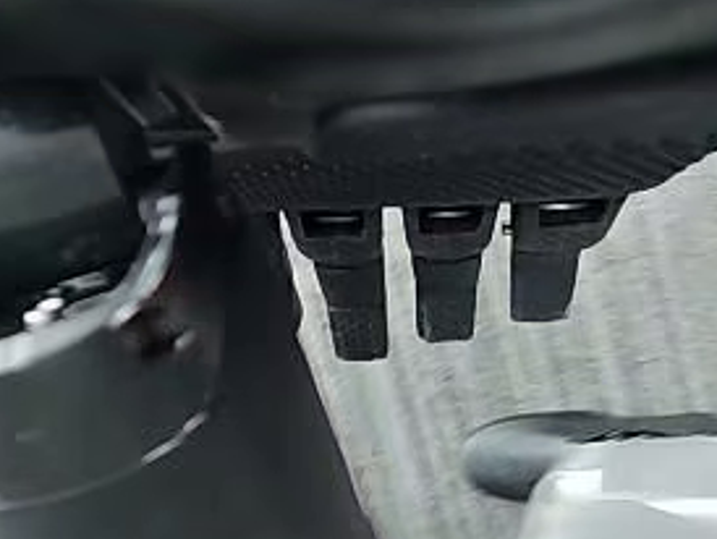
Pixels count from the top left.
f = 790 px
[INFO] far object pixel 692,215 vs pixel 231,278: Pixel 692,215
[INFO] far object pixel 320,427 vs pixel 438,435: Pixel 438,435
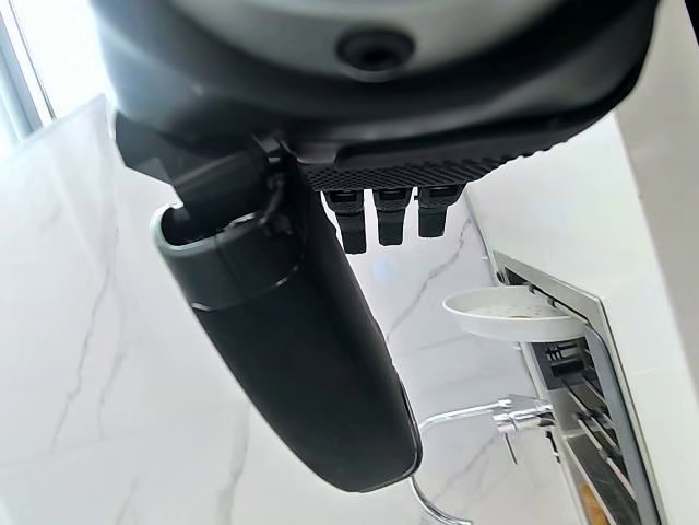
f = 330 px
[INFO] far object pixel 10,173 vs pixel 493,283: Pixel 10,173
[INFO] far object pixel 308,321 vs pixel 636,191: Pixel 636,191
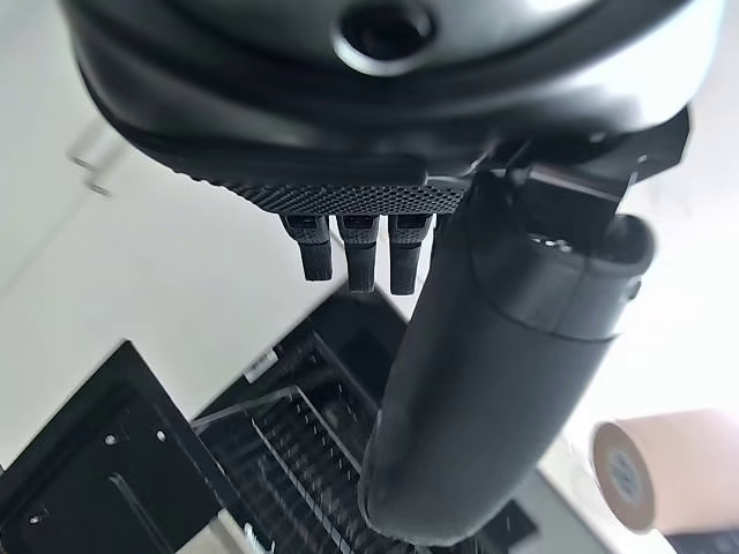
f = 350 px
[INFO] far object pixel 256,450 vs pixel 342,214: Pixel 256,450
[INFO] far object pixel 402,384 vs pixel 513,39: Pixel 402,384
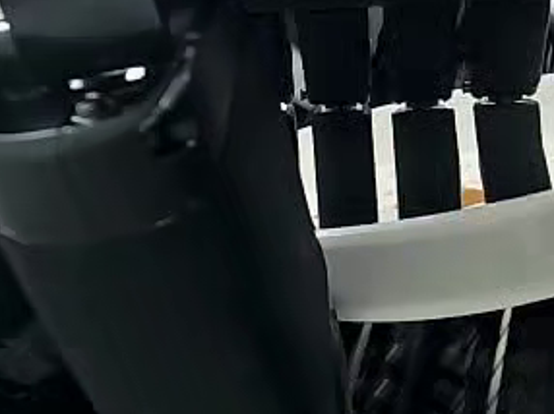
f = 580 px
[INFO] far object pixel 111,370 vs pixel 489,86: Pixel 489,86
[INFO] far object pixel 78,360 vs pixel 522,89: Pixel 522,89
